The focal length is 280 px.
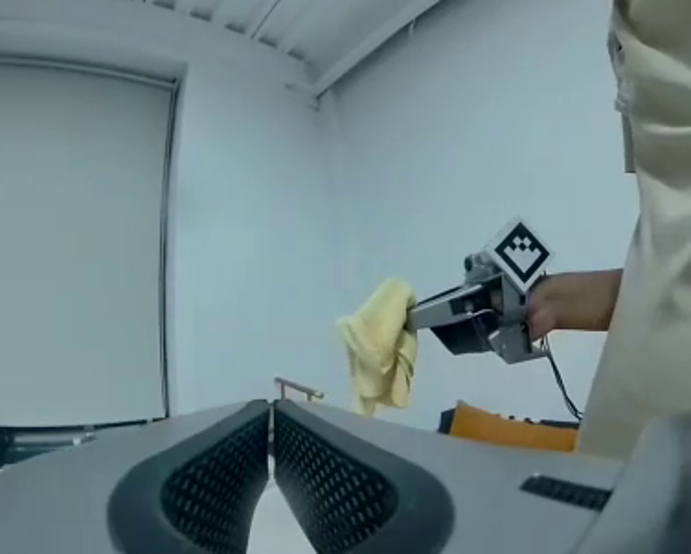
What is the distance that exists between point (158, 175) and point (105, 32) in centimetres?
93.2

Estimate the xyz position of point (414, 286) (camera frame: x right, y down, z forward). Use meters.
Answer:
(0.377, 0.051, 1.550)

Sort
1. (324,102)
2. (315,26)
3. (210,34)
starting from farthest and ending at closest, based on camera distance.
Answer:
(324,102), (315,26), (210,34)

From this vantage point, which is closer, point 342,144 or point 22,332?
point 22,332

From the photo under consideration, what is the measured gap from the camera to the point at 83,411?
845 mm

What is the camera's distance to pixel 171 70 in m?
1.214

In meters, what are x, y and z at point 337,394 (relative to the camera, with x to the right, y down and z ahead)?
(-0.031, 0.754, 1.737)

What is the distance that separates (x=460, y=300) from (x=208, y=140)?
4.909 feet

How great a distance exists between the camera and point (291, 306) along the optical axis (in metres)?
1.555

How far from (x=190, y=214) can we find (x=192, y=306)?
0.457 metres

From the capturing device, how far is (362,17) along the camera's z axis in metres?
1.479

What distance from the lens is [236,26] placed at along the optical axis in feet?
4.427

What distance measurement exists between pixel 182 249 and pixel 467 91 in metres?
1.710

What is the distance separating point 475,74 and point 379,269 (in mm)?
1228

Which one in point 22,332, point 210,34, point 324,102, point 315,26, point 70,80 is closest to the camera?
point 22,332

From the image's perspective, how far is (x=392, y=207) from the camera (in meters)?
1.633

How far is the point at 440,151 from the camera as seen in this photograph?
1.456 meters

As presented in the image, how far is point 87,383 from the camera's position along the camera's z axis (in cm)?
87.6

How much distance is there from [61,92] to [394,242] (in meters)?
2.097

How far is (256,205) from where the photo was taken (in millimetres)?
1459

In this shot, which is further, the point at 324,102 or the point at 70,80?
the point at 324,102

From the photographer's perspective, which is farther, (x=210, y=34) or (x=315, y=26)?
(x=315, y=26)

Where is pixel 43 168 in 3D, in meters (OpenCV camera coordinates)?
(-1.411, -0.523, 0.758)
